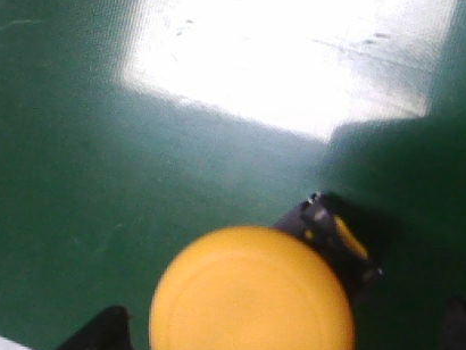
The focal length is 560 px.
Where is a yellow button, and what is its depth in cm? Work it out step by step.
Location: (250, 323)
Edges: (150, 333), (352, 333)
Apparent span = 352 - 150 = 202 px
Actual span: about 3.7 cm
Distance from the camera = focal length * actual span / apparent span = 560 * 3.7 / 202 = 10.3 cm
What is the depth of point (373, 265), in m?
0.135
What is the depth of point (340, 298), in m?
0.099
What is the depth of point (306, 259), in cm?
9.9
